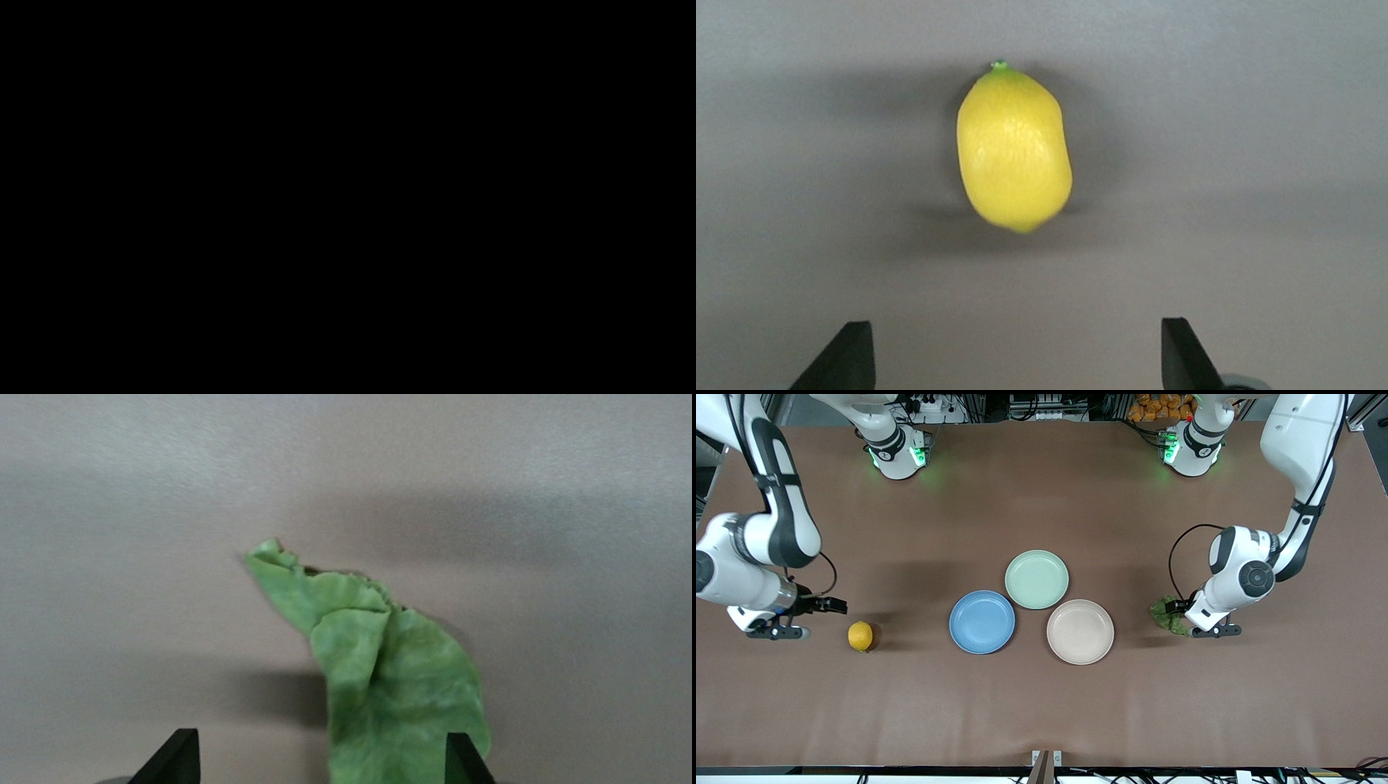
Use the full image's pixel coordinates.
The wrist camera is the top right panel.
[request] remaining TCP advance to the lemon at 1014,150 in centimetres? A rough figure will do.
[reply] ~9 cm.
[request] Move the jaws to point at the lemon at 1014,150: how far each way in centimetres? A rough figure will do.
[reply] Left 1 cm, up 5 cm.
